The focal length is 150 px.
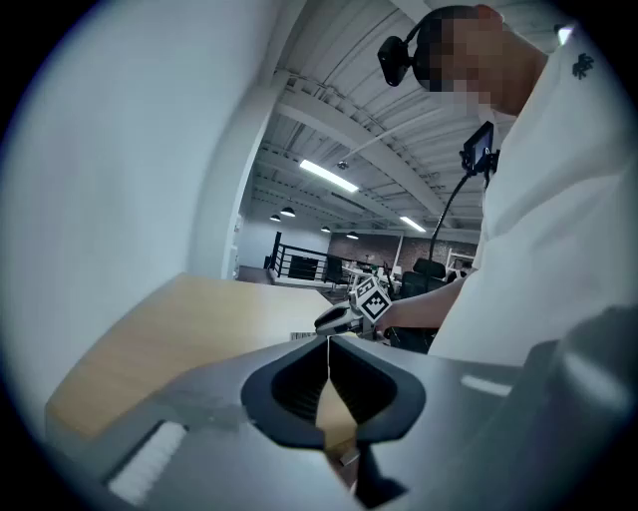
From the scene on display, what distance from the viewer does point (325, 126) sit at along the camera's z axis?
150.3 cm

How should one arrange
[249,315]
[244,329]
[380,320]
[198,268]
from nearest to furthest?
[380,320], [244,329], [249,315], [198,268]

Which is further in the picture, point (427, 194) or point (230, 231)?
point (427, 194)

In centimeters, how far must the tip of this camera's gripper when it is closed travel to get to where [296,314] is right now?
66.3

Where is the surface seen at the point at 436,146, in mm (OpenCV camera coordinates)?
(1675, -1676, 1594)

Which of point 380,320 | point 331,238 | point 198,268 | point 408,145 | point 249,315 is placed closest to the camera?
point 380,320

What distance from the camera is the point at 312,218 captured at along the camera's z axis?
4796mm

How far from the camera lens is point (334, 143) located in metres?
2.21

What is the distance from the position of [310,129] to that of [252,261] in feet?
12.62

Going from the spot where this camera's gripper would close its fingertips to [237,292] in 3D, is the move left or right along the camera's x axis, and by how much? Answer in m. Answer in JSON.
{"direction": "left", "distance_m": 0.485}

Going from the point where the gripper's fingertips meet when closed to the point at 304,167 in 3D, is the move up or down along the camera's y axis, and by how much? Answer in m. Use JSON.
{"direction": "up", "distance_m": 1.578}

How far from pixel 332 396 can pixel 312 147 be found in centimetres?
328.7

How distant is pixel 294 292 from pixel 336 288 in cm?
306.0

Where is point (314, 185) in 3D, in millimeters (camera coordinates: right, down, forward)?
(-222, -2017, 3833)

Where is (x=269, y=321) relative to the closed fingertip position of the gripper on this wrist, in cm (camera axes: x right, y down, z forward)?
(-23.0, 20.9, 47.6)

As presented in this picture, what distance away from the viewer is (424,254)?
3.77 metres

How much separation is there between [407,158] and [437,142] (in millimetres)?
620

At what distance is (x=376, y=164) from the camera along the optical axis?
2062 mm

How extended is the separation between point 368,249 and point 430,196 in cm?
234.3

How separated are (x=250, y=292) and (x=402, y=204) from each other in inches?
164.04

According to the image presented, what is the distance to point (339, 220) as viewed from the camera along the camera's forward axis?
4807 millimetres

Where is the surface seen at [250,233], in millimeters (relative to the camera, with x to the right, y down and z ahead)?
(-2199, -808, 4309)

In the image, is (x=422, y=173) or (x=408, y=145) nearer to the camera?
(x=408, y=145)

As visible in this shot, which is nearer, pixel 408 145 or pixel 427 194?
pixel 408 145

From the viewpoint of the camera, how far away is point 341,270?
3254 mm

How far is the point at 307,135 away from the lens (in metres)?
2.15

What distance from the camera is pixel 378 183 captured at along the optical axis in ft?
10.18
